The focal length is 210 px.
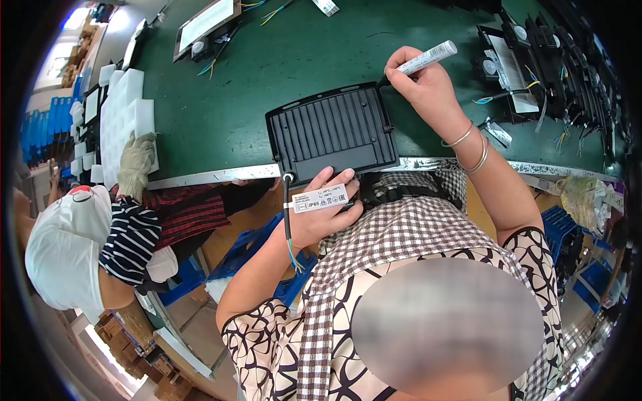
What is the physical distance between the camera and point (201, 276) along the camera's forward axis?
1.33m

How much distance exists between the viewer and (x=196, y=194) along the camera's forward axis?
1.747 ft

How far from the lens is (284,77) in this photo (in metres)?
0.29

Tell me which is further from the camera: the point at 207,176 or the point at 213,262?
the point at 213,262

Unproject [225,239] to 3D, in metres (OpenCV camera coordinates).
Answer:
(-0.771, 0.293, 1.398)

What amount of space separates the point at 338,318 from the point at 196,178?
0.38m

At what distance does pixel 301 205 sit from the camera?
0.26m

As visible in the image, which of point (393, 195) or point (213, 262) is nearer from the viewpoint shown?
point (393, 195)

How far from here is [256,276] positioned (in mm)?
307

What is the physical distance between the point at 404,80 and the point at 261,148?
0.812ft

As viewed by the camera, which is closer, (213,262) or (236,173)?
(236,173)

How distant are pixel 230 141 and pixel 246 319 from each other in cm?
30.7

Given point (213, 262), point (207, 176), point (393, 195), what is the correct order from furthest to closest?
1. point (213, 262)
2. point (207, 176)
3. point (393, 195)

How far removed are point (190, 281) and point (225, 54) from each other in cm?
157.4

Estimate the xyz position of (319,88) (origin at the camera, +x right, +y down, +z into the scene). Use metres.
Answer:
(-0.014, -0.179, 0.292)

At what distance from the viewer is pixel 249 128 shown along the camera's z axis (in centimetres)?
32.6

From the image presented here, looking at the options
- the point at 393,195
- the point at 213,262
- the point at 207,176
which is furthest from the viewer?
the point at 213,262

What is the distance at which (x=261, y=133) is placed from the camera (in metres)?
0.32

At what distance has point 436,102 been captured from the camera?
0.606 ft

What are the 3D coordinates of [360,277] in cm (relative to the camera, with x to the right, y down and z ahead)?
(2.9, 6.8, 17.0)

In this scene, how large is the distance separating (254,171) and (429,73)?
301 millimetres

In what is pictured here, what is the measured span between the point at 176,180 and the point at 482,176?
56.2 cm

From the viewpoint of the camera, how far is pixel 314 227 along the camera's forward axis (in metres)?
0.29
